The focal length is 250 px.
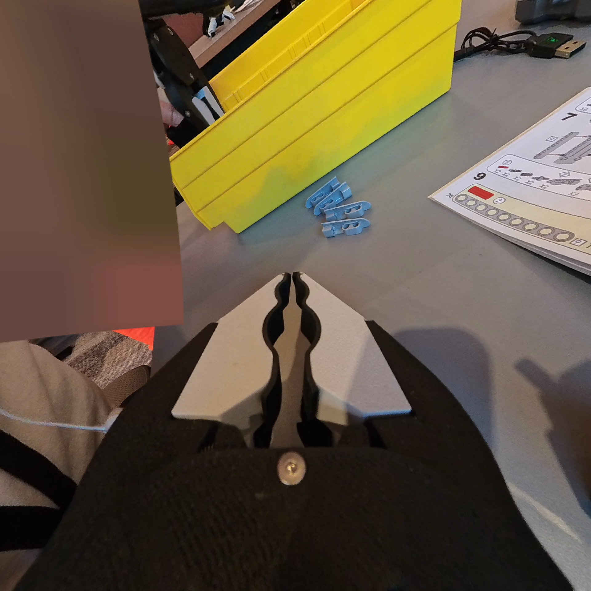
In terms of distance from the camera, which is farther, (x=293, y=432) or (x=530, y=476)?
(x=293, y=432)

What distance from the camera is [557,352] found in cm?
11.1

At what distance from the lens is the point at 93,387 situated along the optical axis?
275mm

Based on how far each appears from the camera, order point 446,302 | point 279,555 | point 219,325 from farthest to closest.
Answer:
point 446,302 > point 219,325 > point 279,555

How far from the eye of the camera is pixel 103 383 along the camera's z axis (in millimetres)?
1513

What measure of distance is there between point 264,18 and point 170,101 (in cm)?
129.8

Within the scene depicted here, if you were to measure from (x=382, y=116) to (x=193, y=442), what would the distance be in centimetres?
30.1

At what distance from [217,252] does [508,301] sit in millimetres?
268

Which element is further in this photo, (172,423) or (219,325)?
(219,325)

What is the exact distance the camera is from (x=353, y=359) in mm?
79

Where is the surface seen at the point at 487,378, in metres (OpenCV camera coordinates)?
(0.091, 0.039, 0.118)

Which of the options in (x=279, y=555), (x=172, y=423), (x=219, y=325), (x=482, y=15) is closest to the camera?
(x=279, y=555)

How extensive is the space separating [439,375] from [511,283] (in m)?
0.064

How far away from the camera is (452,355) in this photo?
0.130 m

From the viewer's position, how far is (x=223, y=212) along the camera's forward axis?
0.263 m

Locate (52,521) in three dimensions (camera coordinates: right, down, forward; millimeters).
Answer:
(-156, 146, 159)

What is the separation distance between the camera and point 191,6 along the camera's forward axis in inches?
8.71

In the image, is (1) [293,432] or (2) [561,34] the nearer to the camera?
(1) [293,432]

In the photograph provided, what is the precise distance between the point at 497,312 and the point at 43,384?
34.4 centimetres

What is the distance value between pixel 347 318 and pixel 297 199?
0.703 ft

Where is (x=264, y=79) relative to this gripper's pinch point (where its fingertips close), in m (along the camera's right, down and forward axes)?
(-0.041, -0.289, 0.193)

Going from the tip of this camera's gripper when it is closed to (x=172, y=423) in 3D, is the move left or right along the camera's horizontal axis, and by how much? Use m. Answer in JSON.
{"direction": "left", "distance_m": 0.029}

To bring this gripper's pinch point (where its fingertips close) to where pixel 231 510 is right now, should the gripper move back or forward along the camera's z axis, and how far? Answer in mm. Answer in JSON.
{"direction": "back", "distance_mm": 109}

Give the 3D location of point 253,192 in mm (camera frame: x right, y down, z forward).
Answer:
(-44, -107, 258)

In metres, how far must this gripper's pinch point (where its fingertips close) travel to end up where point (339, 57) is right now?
0.184

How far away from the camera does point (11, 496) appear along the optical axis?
14.8 cm

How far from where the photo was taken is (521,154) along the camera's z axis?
0.171 m
